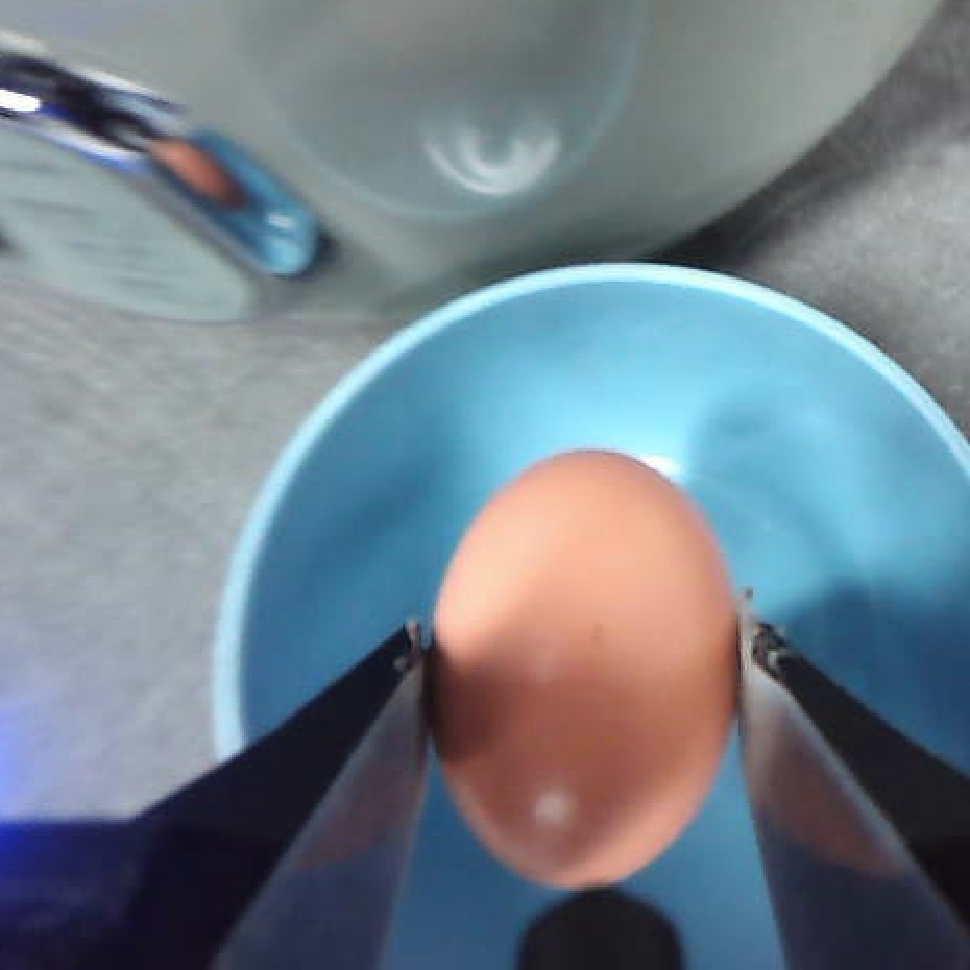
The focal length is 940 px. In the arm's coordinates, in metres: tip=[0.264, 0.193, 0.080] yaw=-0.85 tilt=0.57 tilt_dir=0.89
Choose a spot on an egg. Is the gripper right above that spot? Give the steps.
Egg: at (583, 668)
Going straight down, the gripper lands at: (593, 692)
Gap right in the picture ≈ 0.000 m
Gap up in the picture ≈ 0.003 m
Picture right, in the arm's axes = (cos(yaw), sin(yaw)) = (cos(-0.85), sin(-0.85)) = (0.660, -0.751)
Picture up, in the arm's axes = (-sin(yaw), cos(yaw)) = (0.751, 0.660)
Move = gap right × picture right + gap up × picture up = 0.000 × (0.660, -0.751) + 0.003 × (0.751, 0.660) = (0.002, 0.002) m
New position = tip + move = (0.264, 0.193) + (0.002, 0.002) = (0.266, 0.195) m
Distance to move = √(0.002² + 0.002²) = 0.003 m
Lined up (within 0.02 m)? 0.003 < 0.02, so yes
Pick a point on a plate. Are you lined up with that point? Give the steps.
Plate: at (885, 512)
Going straight down, the gripper lands at: (593, 692)
Gap right in the picture ≈ 0.045 m
Gap up in the picture ≈ 0.028 m
Picture right, in the arm's axes = (cos(yaw), sin(yaw)) = (cos(-0.85), sin(-0.85)) = (0.660, -0.751)
Picture up, in the arm's axes = (-sin(yaw), cos(yaw)) = (0.751, 0.660)
Move = gap right × picture right + gap up × picture up = 0.045 × (0.660, -0.751) + 0.028 × (0.751, 0.660) = (0.051, -0.015) m
New position = tip + move = (0.264, 0.193) + (0.051, -0.015) = (0.315, 0.178) m
Distance to move = √(0.051² + (-0.015)²) = 0.053 m
Lined up (within 0.02 m)? 0.053 ≥ 0.02, so no
